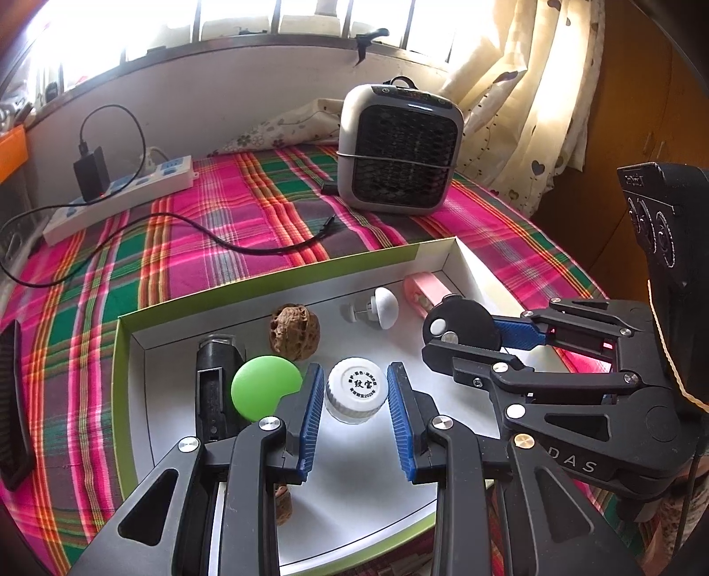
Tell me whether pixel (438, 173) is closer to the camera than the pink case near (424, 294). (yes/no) No.
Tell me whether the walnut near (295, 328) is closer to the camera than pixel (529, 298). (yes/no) Yes.
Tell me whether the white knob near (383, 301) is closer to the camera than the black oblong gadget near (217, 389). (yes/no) No.
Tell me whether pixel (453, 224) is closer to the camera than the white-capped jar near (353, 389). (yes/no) No.
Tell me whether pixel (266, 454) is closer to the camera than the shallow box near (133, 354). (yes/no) Yes.
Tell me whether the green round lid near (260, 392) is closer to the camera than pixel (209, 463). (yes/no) No.
